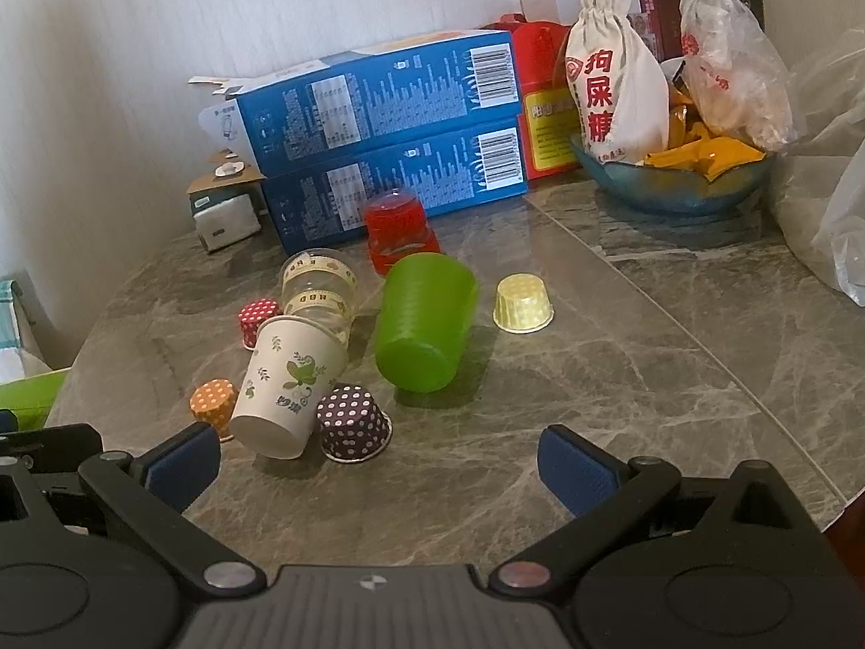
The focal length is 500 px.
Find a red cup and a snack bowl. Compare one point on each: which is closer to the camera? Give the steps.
Red cup: pixel (396, 235), depth ≈ 47.4 cm
Snack bowl: pixel (672, 177), depth ≈ 39.4 cm
Comparison: 39.4 < 47.4
Closer: snack bowl
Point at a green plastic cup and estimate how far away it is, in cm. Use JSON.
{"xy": [423, 322], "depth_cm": 33.1}
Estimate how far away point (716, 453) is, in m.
0.238
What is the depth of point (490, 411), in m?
0.323
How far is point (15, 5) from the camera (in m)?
0.553
